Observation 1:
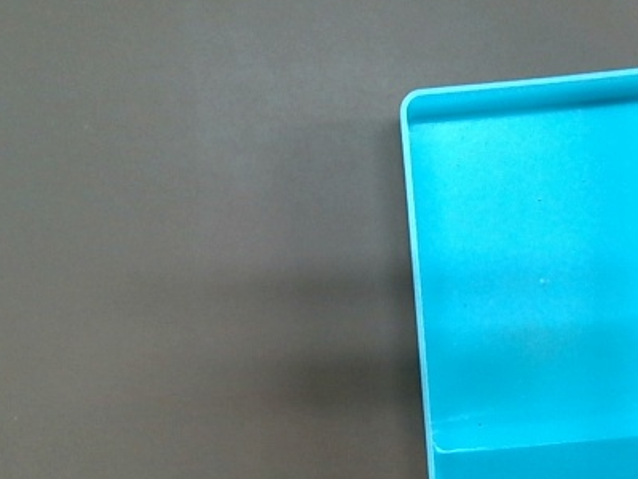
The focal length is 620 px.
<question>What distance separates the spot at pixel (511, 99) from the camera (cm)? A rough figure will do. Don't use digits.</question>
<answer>forty-six centimetres</answer>
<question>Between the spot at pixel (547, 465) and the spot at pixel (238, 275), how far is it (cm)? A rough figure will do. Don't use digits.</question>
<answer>thirty-one centimetres</answer>
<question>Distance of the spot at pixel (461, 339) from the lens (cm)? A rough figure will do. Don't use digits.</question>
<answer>fifty-three centimetres</answer>
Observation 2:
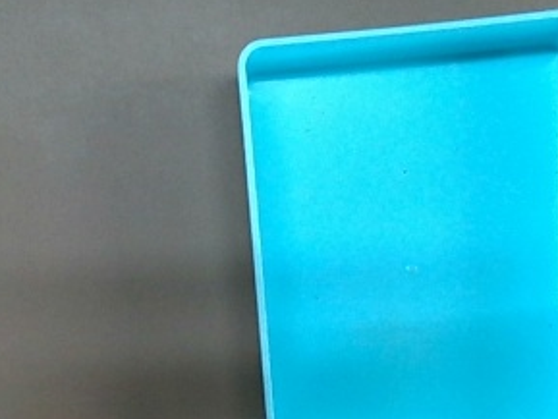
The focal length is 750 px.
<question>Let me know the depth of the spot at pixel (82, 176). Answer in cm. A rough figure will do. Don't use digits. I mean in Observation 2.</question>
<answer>fifty-two centimetres</answer>
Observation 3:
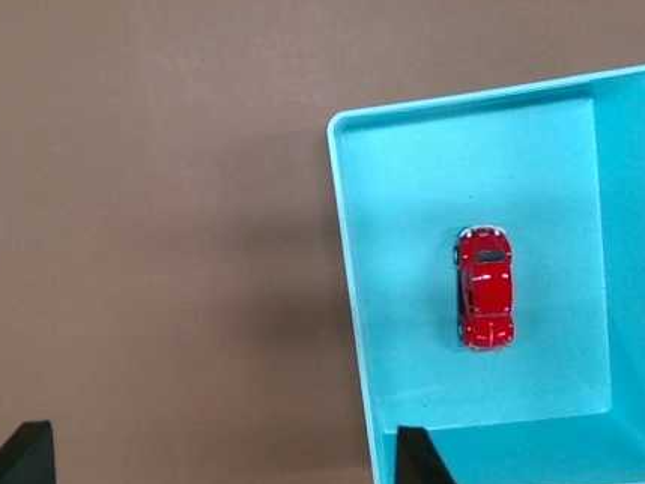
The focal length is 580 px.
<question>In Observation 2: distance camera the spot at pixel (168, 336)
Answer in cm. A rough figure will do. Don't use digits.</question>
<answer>fifty-four centimetres</answer>
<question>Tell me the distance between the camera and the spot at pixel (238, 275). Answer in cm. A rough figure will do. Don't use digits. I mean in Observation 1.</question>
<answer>fifty-three centimetres</answer>
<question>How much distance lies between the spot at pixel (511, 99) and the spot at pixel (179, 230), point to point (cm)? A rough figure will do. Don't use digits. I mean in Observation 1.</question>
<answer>twenty-nine centimetres</answer>
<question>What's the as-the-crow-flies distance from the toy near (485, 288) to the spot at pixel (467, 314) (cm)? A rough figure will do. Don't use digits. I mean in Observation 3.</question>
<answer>three centimetres</answer>
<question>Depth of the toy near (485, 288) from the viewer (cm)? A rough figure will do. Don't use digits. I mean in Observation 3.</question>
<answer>fifty-one centimetres</answer>
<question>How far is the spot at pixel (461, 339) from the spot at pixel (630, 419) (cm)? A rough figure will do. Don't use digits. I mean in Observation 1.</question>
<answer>seventeen centimetres</answer>
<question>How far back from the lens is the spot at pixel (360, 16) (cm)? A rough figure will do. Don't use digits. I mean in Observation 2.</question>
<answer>fifty-four centimetres</answer>
